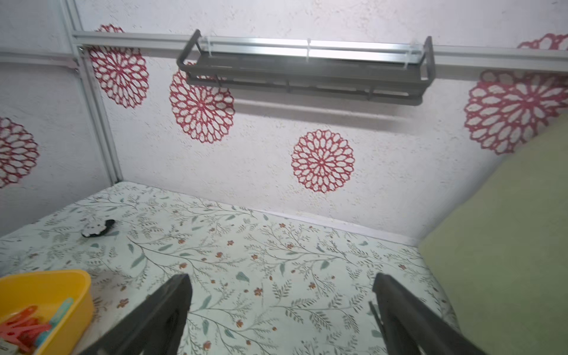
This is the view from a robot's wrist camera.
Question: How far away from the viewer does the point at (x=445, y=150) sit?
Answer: about 47.7 centimeters

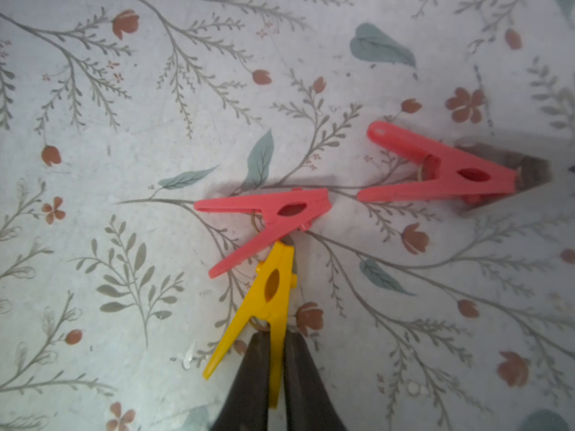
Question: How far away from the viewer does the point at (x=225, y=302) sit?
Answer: about 10.3 centimeters

